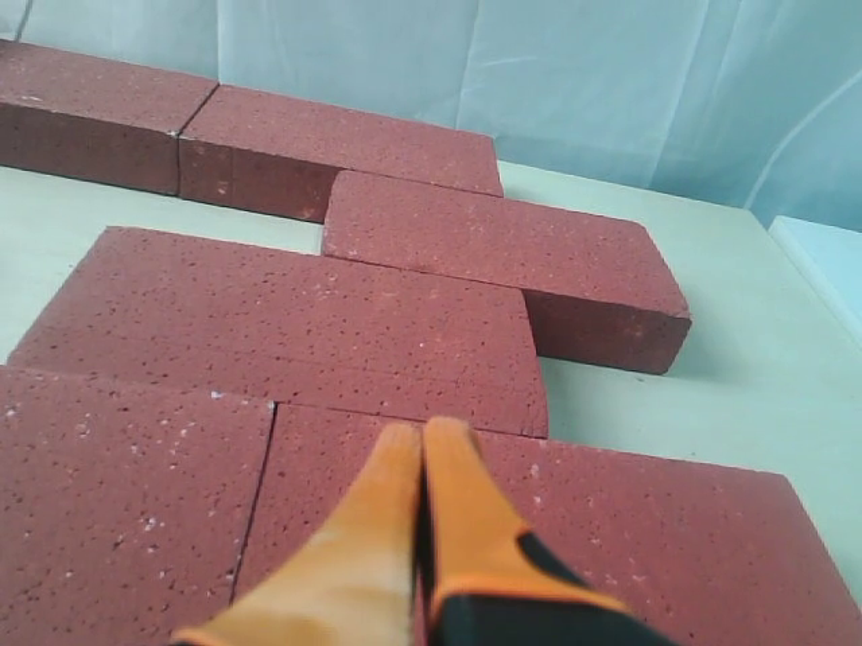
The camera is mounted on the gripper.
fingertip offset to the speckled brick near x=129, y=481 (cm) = 10.6 left, 7.7 down, 10.3 forward
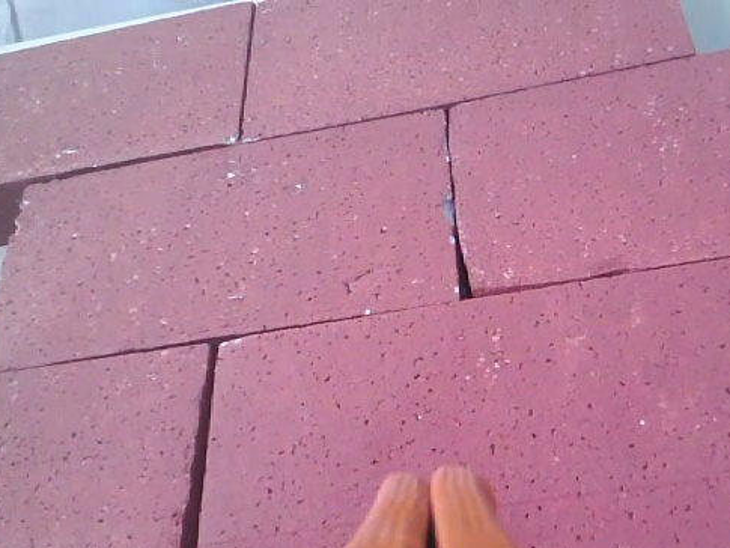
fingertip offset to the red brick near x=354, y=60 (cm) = 4.3 left, 6.6 up, 35.3 forward
